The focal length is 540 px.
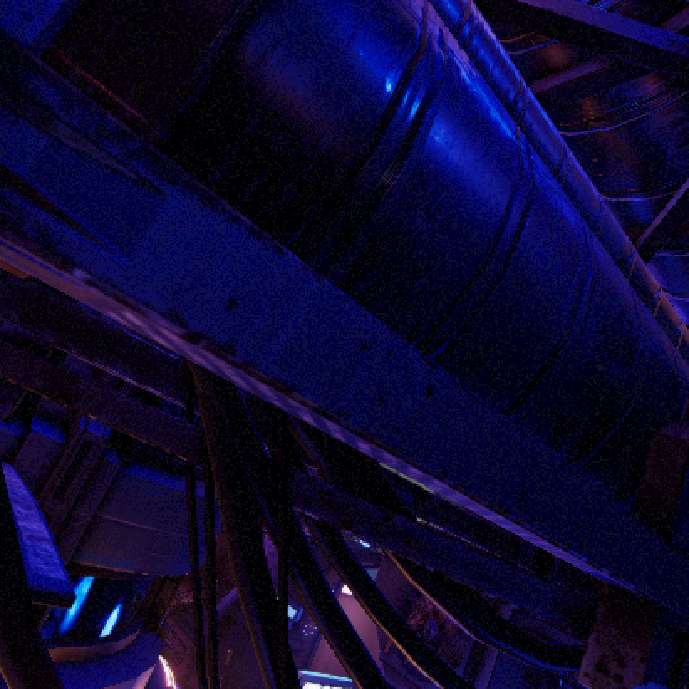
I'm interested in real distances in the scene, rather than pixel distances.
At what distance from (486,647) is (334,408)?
2311 cm

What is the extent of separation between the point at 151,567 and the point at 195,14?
8.77m

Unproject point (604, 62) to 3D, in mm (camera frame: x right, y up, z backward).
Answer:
(1446, 1557, -2938)

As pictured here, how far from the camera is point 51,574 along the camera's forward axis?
11.9 ft

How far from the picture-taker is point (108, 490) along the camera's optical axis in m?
7.60

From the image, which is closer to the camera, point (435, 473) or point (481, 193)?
point (435, 473)

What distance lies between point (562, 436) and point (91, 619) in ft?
29.6

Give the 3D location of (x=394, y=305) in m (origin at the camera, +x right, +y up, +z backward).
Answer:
(0.14, 0.10, -1.48)

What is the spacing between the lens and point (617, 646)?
1746mm

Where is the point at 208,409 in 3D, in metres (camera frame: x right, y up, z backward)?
(-0.45, -0.22, -1.81)

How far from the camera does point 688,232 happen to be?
12.3 ft

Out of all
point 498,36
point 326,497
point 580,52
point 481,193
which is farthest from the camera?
point 498,36

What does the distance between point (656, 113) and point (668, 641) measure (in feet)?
9.65

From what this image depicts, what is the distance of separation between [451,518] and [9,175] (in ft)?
12.5

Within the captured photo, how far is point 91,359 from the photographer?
2468mm

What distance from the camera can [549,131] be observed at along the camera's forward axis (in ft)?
9.62

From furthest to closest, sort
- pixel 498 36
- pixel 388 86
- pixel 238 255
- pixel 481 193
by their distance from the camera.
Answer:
pixel 498 36, pixel 481 193, pixel 388 86, pixel 238 255

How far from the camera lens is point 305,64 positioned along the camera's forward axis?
116cm

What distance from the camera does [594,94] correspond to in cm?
308

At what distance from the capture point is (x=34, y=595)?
3.36 metres

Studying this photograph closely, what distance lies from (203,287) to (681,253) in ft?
14.8

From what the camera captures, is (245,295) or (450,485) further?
(450,485)

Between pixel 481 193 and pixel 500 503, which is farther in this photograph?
pixel 481 193
